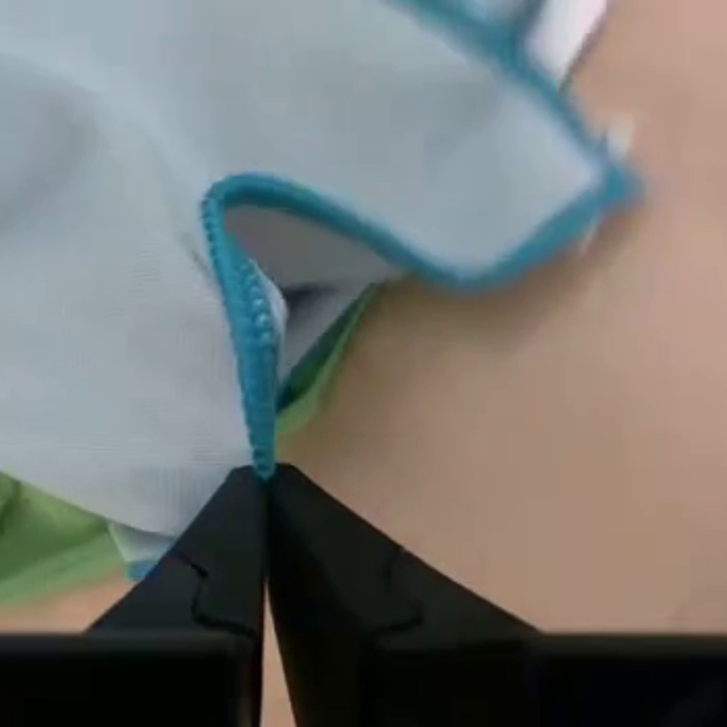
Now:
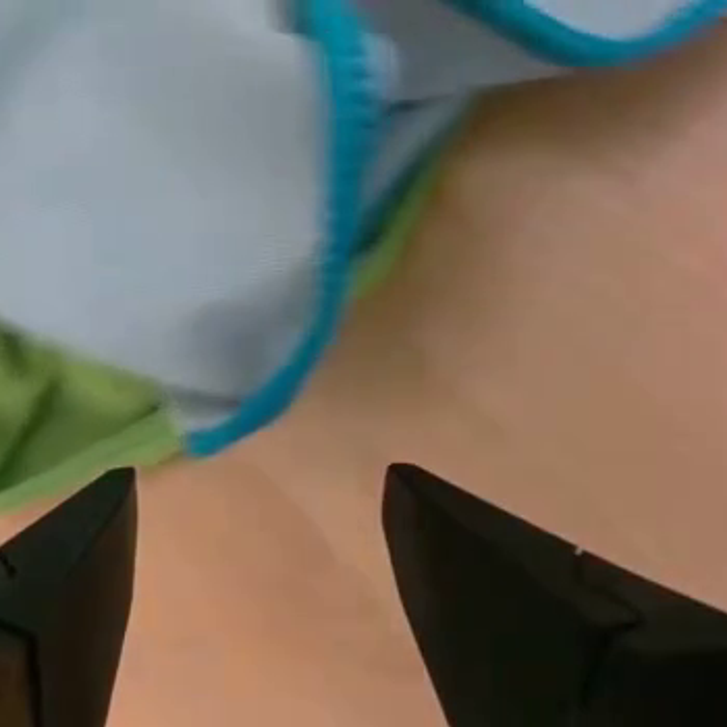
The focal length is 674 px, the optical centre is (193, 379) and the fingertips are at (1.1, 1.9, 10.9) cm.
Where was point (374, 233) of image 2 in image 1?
[298, 389]
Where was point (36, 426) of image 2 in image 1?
out of view
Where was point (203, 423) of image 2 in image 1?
[142, 554]
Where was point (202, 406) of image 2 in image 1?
[143, 538]
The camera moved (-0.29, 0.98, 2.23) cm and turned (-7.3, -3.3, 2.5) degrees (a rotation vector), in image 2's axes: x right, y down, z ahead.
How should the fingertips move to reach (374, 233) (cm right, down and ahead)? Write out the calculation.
Same point in image 1: (298, 389)
Lens distortion: small
Corrected for the turn = (298, 389) rotated by (7.3, 3.3, -2.5) degrees = (338, 297)
Disparity in y = 297 - 233 = 64 px
Pixels from centre = 297 - 379 = -82 px
Depth = (focal length * move down - pixels from centre * move ahead) / disparity = (674 * 0.98 - (-82) * 2.23) / 64 = (660.52 - (-182.86)) / 64 = 843.38 / 64 = 13.2 cm
Right of the camera = (x - centre x) * depth / focal length = (374 - 193) * 13.2 / 674 = 3.5 cm
Down from the camera = (y - centre y) * depth / focal length = (233 - 379) * 13.2 / 674 = -2.9 cm
From the fingertips = (right, down, depth) - fingertips = (3.5, -2.9, 13.2) - (1.1, 1.9, 10.9) = (2.4, -4.8, 2.3) cm
Between the fingers? no
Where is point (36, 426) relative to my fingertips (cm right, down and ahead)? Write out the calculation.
Same point in image 1: out of view, so can't triangulate
Depth ~ 18.1 cm
Right of the camera = (x - centre x) * depth / focal length = (36 - 193) * 18.1 / 674 = -4.2 cm
Down from the camera = (y - centre y) * depth / focal length = (426 - 379) * 18.1 / 674 = 1.3 cm
From the fingertips = (right, down, depth) - fingertips = (-4.2, 1.3, 18.1) - (1.1, 1.9, 10.9) = (-5.3, -0.6, 7.2) cm
Between the fingers? no
